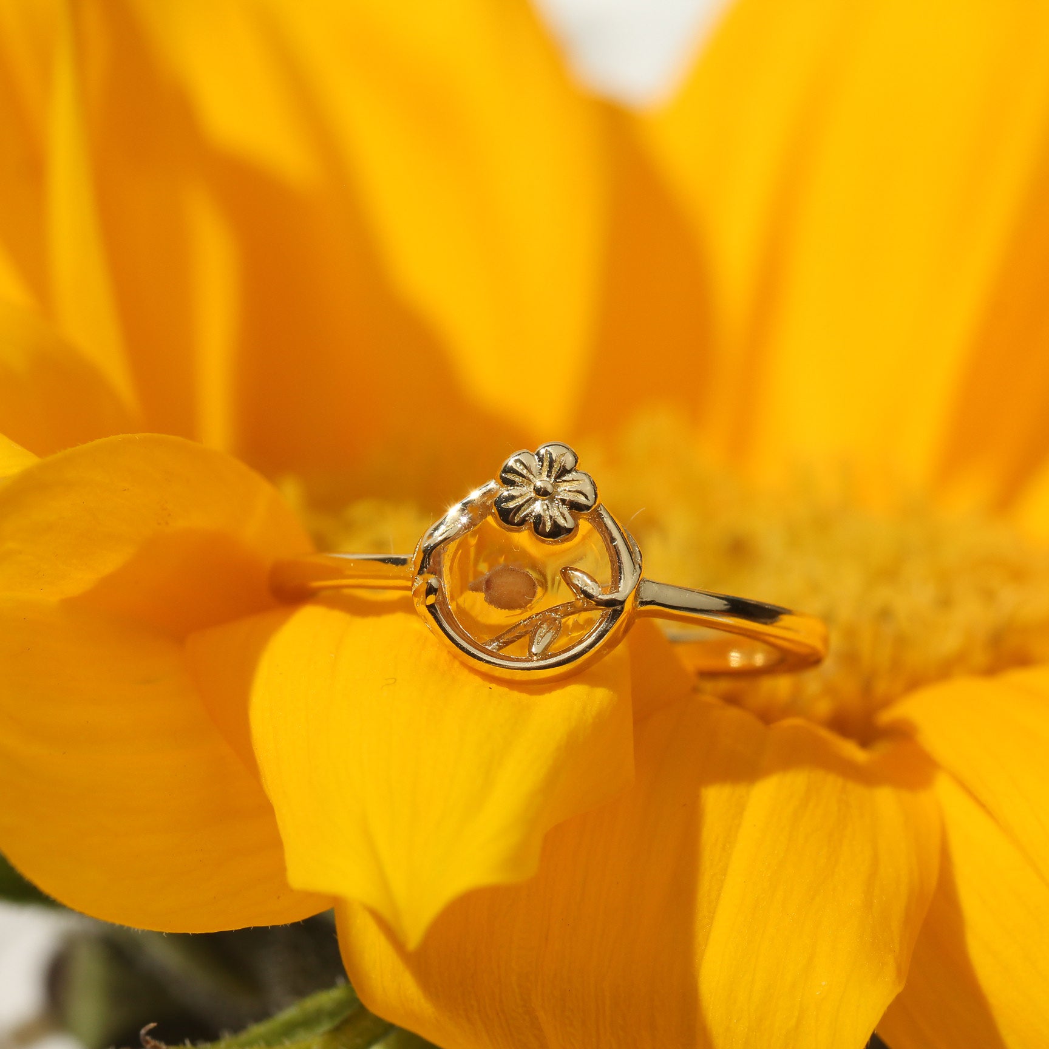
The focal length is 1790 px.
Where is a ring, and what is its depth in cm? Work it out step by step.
Location: (556, 586)
Edge pixels: (275, 564), (825, 636)
Size in the image = sqrt((825 - 275)^2 + (636 - 564)^2) = 555 px
True size ≈ 2.1 cm
Depth = focal length * true size / size in the image = 1790 * 2.1 / 555 = 6.8 cm
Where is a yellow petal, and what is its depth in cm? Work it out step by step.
Location: (422, 762)
Edge pixels: (255, 743), (626, 784)
Size in the image = sqrt((626 - 255)^2 + (784 - 743)^2) = 373 px
True size ≈ 1.2 cm
Depth = focal length * true size / size in the image = 1790 * 1.2 / 373 = 5.8 cm
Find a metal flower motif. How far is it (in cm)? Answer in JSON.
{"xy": [544, 491], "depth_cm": 6.8}
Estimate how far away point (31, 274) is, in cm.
7.7
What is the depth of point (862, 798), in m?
0.06
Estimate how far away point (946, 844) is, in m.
0.06
